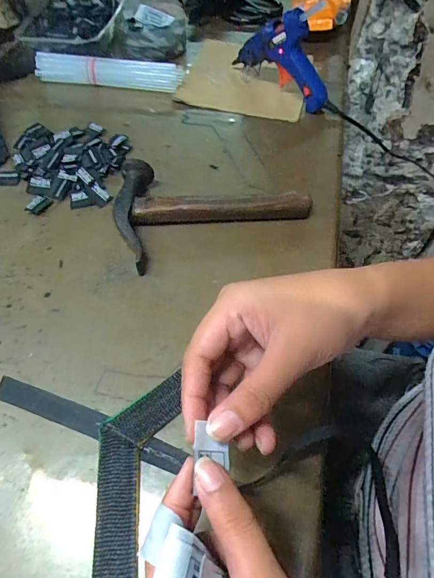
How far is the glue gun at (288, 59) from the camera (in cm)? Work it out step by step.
Edges: (242, 46), (327, 100)
Physical size ≈ 12.1 cm
Size in pixels = √((327 - 242)² + (100 - 46)²) = 101 px
Focal length ≈ 390 px
Distance = focal length × physical size / size in pixels = 390 × 12.1 / 101 = 46.7 cm
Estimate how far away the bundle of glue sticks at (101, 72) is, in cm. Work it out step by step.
Edges: (35, 66), (183, 79)
Physical size ≈ 19.4 cm
Size in pixels = √((183 - 35)² + (79 - 66)²) = 149 px
Distance = focal length × physical size / size in pixels = 390 × 19.4 / 149 = 50.8 cm
